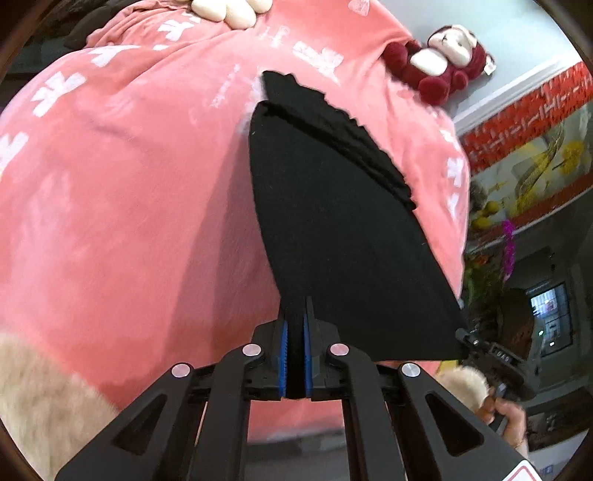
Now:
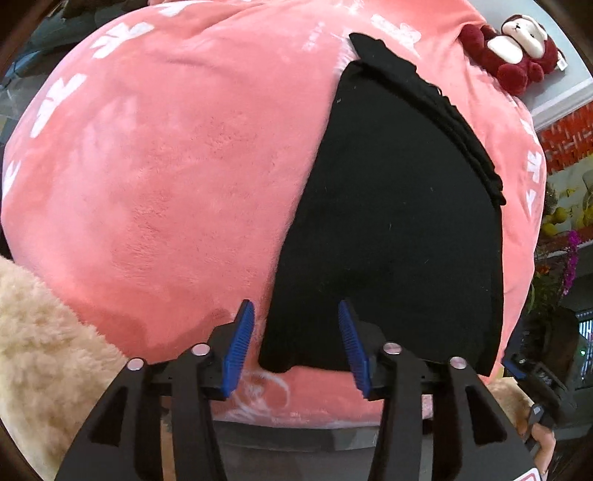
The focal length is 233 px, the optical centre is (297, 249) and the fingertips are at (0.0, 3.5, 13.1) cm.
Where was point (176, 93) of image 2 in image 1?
[103, 168]
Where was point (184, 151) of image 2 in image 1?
[114, 229]
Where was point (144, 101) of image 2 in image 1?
[77, 176]
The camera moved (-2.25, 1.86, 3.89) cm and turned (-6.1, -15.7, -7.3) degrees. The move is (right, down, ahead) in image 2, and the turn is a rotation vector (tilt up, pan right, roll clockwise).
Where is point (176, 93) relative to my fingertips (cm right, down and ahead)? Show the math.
Same point in image 1: (103, 168)
Lens distortion: too large to triangulate
Estimated depth ≈ 14.4 cm
Right of the camera ≈ -10.3 cm
Down from the camera ≈ -13.3 cm
From the fingertips = (right, down, depth) - fingertips = (-10.3, -13.3, 14.4) - (0.0, 3.5, 13.1) = (-10.3, -16.8, 1.3) cm
Between the fingers? no
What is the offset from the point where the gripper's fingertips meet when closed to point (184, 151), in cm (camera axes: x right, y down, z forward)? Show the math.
Same point in image 1: (114, 229)
Lens distortion: too large to triangulate
Estimated depth ≈ 13.7 cm
Right of the camera ≈ -7.9 cm
Down from the camera ≈ -6.8 cm
From the fingertips = (right, down, depth) - fingertips = (-7.9, -6.8, 13.7) - (0.0, 3.5, 13.1) = (-7.9, -10.3, 0.6) cm
Between the fingers? no
